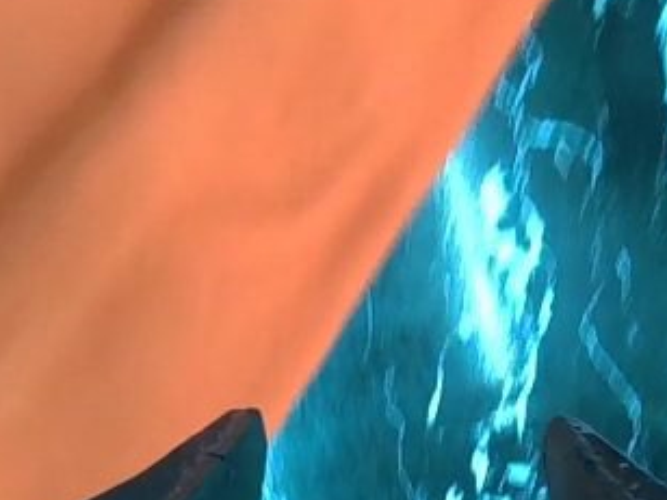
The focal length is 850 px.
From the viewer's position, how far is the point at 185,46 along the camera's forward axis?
27.3 centimetres

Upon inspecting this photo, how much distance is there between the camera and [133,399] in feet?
0.909

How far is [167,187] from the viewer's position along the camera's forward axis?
27.5 cm

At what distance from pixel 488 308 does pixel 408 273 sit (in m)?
0.039

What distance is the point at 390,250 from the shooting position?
30.8 cm

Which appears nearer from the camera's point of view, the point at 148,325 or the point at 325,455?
the point at 148,325

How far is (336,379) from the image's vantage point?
306mm

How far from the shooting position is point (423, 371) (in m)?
0.319

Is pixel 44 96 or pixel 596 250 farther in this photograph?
pixel 596 250

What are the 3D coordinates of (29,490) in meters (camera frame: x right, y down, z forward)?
(-0.095, 0.076, 0.268)

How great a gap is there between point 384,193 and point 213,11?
0.082 meters

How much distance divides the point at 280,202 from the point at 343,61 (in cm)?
5.1

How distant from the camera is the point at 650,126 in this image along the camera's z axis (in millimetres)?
350

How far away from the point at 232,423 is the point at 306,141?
0.559ft

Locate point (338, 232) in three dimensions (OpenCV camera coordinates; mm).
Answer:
(2, -6, 298)

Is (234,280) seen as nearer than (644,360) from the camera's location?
Yes

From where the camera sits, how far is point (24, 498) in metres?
0.268

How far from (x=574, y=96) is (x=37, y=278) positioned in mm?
209

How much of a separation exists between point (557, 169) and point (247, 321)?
0.138m

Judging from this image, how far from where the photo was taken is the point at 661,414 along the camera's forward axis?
1.214 feet

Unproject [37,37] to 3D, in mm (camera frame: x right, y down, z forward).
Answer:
(-85, -61, 258)

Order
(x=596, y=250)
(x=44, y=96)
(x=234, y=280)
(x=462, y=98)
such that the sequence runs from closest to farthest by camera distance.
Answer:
(x=44, y=96) → (x=234, y=280) → (x=462, y=98) → (x=596, y=250)

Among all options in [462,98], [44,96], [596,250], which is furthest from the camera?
[596,250]
